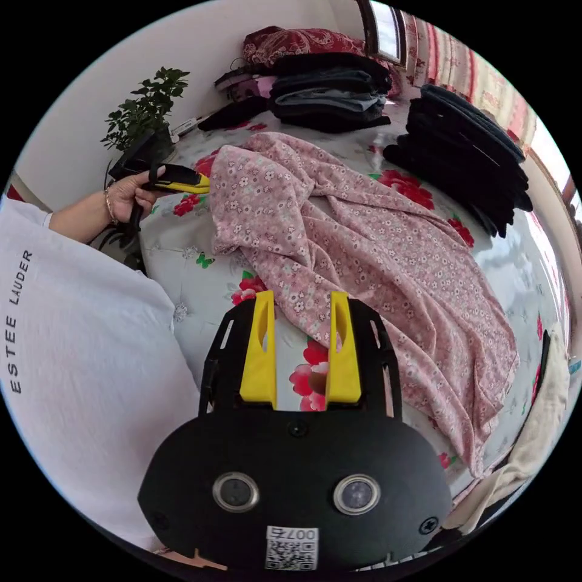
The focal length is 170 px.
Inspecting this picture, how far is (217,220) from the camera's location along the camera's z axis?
273mm

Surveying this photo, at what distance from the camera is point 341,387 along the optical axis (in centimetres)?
6.0

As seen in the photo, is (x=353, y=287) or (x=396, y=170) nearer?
(x=353, y=287)

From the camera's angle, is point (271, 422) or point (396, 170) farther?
point (396, 170)

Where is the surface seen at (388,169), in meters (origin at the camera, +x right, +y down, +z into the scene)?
(0.312, -0.395, 0.384)

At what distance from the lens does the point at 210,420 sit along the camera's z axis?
0.04m

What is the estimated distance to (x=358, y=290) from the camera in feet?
0.92

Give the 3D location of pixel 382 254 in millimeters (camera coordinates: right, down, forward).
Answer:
(163, -72, 262)

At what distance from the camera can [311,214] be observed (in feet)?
1.06

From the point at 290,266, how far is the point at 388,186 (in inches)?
14.51

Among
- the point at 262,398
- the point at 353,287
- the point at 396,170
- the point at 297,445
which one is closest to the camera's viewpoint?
the point at 297,445

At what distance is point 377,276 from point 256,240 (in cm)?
21.5

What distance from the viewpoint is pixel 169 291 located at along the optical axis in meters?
0.30

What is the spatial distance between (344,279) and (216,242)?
241mm

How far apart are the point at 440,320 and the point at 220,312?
392 millimetres

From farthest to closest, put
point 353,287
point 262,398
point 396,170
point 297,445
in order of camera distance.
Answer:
point 396,170
point 353,287
point 262,398
point 297,445

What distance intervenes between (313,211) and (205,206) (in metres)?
0.28

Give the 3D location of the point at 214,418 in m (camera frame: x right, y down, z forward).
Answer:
(-0.026, 0.042, 0.046)

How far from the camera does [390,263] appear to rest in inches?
10.10

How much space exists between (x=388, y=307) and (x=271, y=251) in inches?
8.72

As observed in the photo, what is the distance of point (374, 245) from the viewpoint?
26.9cm

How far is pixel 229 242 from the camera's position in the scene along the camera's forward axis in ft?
0.91
